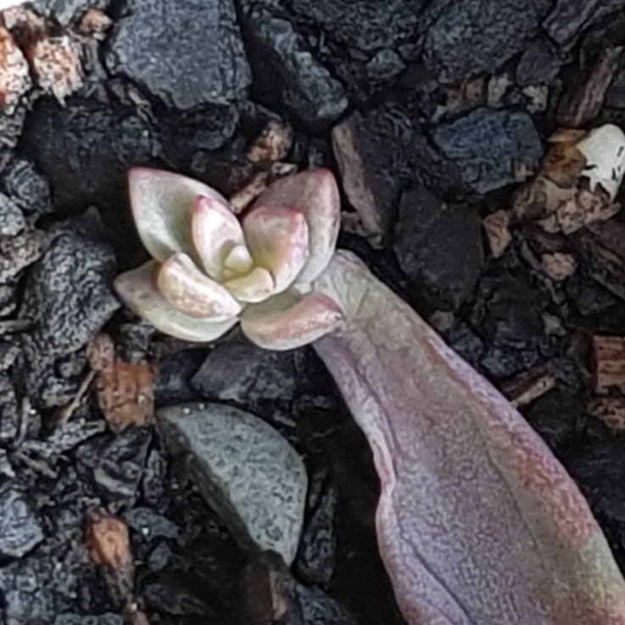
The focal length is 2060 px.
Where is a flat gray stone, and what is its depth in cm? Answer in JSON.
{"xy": [242, 472], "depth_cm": 15.1}
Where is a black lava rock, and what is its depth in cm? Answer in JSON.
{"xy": [65, 309], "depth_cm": 15.0}
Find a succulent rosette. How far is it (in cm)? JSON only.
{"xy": [234, 258], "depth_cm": 14.7}
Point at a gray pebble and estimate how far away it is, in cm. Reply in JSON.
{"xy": [246, 374], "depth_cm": 15.4}
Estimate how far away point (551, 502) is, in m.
0.147
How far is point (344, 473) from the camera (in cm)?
15.4
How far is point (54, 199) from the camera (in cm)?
15.4
